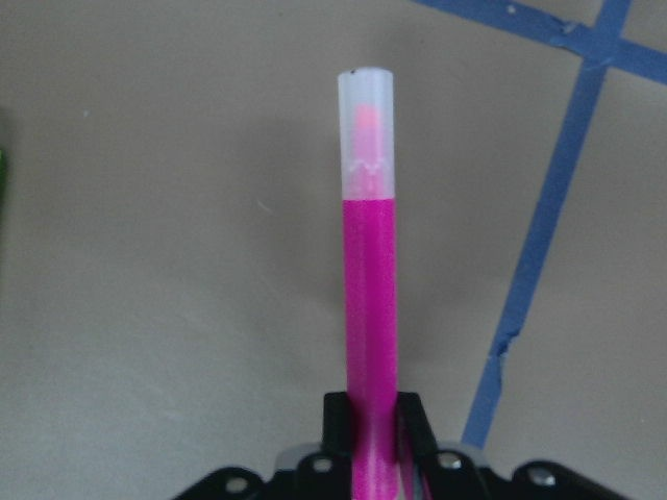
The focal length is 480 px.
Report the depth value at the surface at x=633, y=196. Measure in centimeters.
Estimated at 17.8 cm.
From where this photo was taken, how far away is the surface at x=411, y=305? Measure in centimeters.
17.6 cm.
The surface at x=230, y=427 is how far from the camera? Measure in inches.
It's roughly 7.0 in from the lens.
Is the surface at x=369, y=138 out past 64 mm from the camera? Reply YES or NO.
YES
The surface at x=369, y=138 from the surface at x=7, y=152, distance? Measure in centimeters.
Just about 11.7 cm.
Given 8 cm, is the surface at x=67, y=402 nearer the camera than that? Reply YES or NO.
NO
